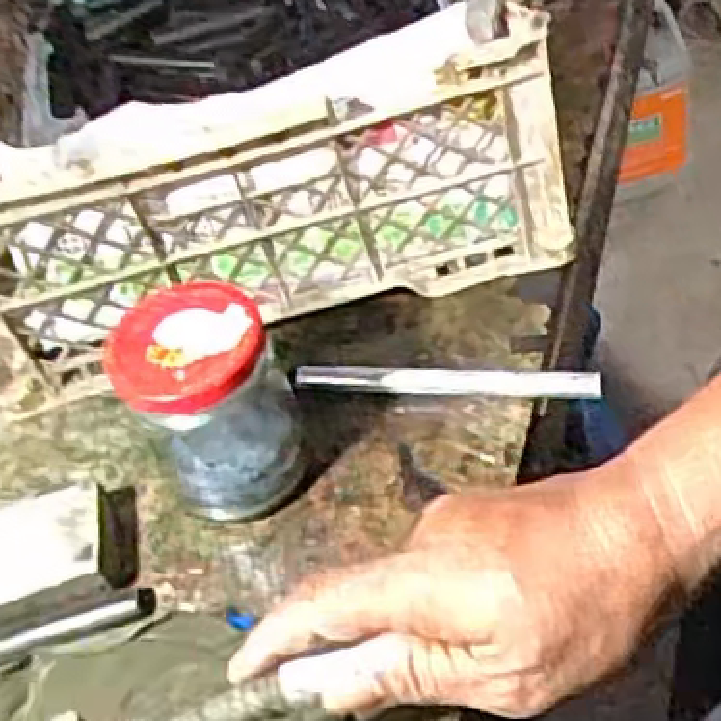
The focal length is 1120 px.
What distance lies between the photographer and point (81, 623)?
478 mm

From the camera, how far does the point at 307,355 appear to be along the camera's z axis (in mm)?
577

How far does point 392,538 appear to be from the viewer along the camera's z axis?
19.27 inches

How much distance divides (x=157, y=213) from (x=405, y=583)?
0.812ft

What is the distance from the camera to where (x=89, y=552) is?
48.3cm

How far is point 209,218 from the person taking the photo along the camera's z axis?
534 millimetres

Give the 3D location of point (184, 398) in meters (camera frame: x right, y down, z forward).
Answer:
(-0.068, 0.014, 0.446)

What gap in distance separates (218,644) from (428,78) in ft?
0.857

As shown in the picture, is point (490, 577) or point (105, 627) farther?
point (105, 627)

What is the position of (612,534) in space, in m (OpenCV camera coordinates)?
(0.078, 0.055, 0.344)

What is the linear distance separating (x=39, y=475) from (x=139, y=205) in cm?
14.2

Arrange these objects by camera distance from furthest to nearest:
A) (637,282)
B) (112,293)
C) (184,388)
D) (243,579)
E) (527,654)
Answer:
(637,282), (112,293), (243,579), (184,388), (527,654)

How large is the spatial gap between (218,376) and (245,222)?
11.7 cm

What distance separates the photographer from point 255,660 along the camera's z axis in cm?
37.8

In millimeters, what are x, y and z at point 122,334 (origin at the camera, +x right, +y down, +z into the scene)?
(-97, -11, 469)

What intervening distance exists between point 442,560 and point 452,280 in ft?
0.851

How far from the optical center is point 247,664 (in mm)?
380

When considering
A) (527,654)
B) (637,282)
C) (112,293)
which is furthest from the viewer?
(637,282)

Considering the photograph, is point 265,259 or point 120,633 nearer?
point 120,633

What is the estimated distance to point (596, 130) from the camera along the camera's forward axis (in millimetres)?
646

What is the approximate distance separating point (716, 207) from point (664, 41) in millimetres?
208

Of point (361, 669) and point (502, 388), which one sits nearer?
point (361, 669)

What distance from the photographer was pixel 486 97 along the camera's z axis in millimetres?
508
